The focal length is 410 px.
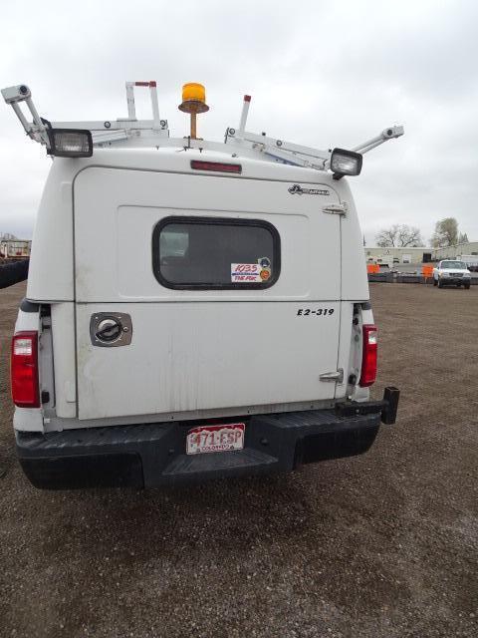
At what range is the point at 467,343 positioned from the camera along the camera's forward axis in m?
9.23

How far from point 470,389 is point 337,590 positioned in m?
4.64

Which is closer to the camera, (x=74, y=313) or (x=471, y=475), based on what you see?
(x=74, y=313)

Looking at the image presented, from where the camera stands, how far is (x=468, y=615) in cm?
221

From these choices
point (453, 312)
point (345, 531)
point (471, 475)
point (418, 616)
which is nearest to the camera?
point (418, 616)

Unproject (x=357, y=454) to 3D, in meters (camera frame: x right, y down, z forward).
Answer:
(0.86, 0.98, 2.97)

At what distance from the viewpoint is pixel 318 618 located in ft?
7.16

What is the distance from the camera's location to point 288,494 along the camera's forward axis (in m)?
3.29

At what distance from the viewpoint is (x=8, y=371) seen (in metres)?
6.44

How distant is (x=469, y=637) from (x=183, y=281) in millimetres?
2458

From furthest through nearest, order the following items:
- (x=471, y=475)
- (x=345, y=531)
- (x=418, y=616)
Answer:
(x=471, y=475) → (x=345, y=531) → (x=418, y=616)

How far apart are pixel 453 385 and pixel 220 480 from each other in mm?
4380

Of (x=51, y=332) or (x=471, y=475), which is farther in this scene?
(x=471, y=475)

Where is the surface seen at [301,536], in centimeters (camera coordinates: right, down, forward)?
(43, 150, 281)

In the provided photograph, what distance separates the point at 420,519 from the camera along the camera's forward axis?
9.89 ft

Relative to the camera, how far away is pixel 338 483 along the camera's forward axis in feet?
11.3

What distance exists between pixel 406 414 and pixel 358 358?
8.14 feet

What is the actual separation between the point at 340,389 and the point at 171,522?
1.53 metres

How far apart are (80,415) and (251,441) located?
3.63ft

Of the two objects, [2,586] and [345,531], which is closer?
[2,586]

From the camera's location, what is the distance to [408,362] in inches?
293

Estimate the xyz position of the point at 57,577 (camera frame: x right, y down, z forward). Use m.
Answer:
(-1.07, 1.52, 2.40)

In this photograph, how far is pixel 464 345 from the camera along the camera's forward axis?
9.00 metres
